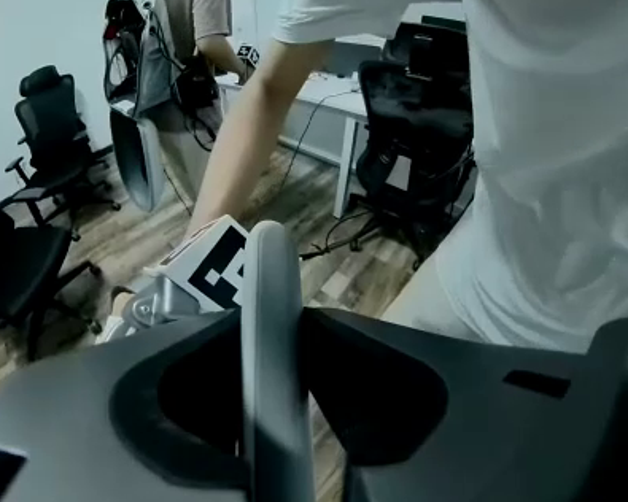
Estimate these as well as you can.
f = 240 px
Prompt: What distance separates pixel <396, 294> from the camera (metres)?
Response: 1.313m

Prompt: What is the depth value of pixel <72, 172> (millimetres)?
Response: 1047mm

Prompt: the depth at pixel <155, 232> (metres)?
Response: 1.405m

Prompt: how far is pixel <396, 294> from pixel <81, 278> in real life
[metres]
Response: 1.830m

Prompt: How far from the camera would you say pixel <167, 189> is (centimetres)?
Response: 168.6cm

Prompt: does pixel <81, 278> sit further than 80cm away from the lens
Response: Yes

